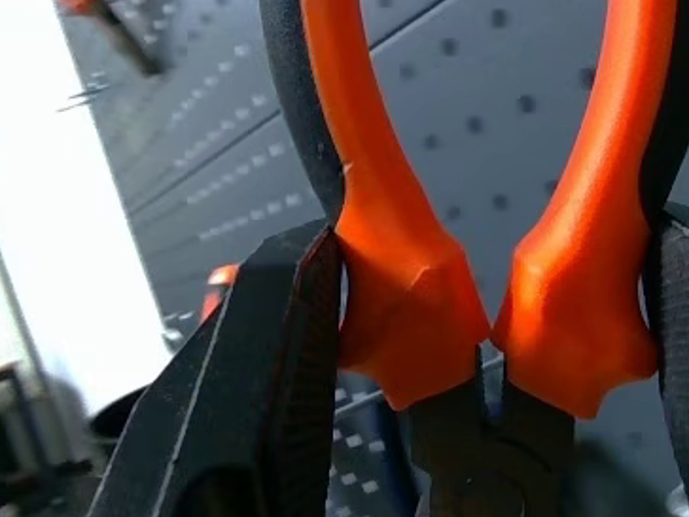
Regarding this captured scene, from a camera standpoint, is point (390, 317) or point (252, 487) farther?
point (390, 317)

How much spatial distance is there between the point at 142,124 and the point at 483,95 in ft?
1.27

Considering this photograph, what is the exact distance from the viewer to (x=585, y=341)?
8.7cm

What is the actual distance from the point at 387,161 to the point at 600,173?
24 millimetres

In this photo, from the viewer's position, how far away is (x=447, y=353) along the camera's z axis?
0.09 meters

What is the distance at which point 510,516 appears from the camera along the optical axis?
0.314ft

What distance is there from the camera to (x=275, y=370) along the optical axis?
0.226ft

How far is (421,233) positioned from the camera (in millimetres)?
87

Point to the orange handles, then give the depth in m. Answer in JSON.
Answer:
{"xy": [364, 192], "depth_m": 0.087}

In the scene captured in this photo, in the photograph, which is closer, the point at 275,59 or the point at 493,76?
the point at 275,59

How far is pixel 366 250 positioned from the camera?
8.8cm

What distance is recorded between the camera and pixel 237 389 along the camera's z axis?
6.8 centimetres

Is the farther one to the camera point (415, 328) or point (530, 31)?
point (530, 31)

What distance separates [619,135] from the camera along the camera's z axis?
0.08m

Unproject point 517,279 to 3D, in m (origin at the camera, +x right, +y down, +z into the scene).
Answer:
(0.021, 0.002, 0.088)

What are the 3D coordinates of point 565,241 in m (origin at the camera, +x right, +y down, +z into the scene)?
(0.025, -0.002, 0.084)

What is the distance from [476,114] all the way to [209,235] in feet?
1.01
